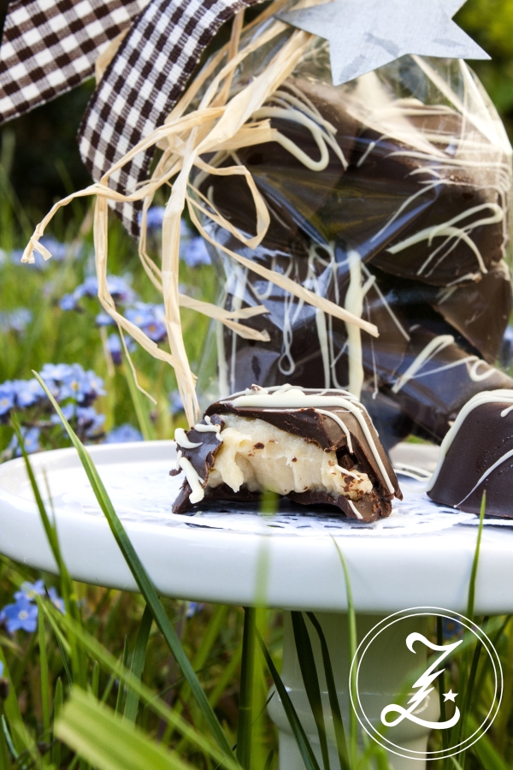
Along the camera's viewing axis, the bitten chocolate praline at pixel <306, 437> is 0.227 metres out.
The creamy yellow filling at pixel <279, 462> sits 0.230 metres from the camera.
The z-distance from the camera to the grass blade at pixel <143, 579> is 0.204 metres.
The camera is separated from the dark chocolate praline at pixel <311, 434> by 0.227 metres.
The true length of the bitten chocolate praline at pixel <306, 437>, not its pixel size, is 0.043 metres.
